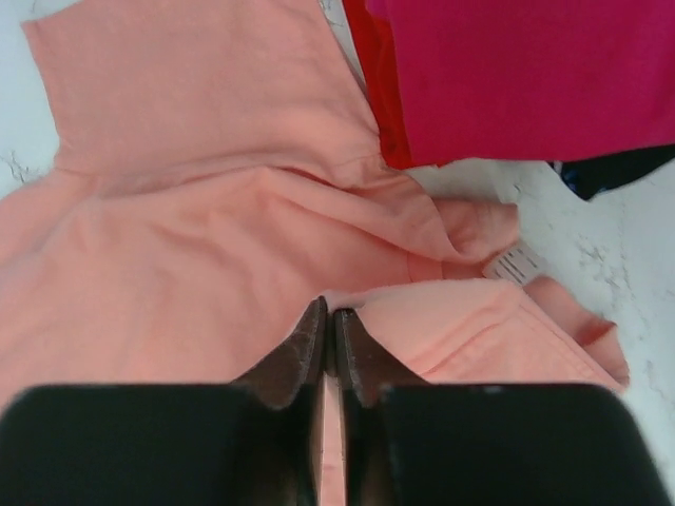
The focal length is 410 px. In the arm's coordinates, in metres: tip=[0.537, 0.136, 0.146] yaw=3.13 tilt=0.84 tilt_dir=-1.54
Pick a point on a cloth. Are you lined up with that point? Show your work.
Cloth: at (218, 192)
Where the gripper would land if lowered vertically: (340, 280)
Error right in the image ≈ -0.081 m
Error up in the image ≈ 0.060 m
Image right, in the arm's axes = (cos(yaw), sin(yaw)) = (cos(3.13), sin(3.13)) = (-1.000, 0.012)
Image up, in the arm's axes = (-sin(yaw), cos(yaw)) = (-0.012, -1.000)
Move = error right × image right + error up × image up = -0.081 × (-1.000, 0.012) + 0.060 × (-0.012, -1.000) = (0.080, -0.061) m
Goal = tip + move = (0.537, 0.136) + (0.080, -0.061) = (0.617, 0.075) m
Length of the move = √(0.080² + (-0.061)²) = 0.101 m
Lined up (within 0.02 m)? 0.101 ≥ 0.02, so no
